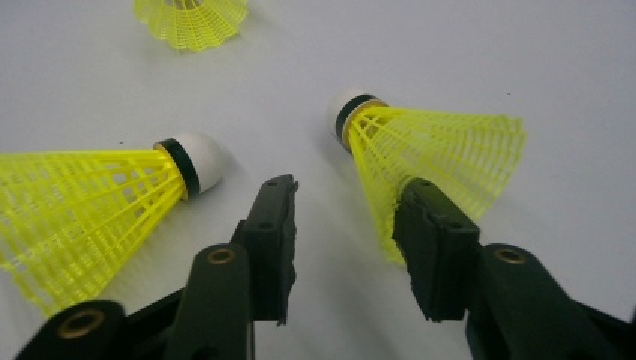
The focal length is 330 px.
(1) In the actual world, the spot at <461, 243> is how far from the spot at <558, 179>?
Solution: 0.125 m
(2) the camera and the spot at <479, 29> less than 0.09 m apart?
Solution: no
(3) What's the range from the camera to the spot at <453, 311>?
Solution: 0.075 m
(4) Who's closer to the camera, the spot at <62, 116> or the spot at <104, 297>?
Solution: the spot at <104, 297>
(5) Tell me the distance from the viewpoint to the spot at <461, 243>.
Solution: 0.072 m
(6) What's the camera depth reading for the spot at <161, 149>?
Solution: 0.130 m
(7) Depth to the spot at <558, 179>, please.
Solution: 0.159 m
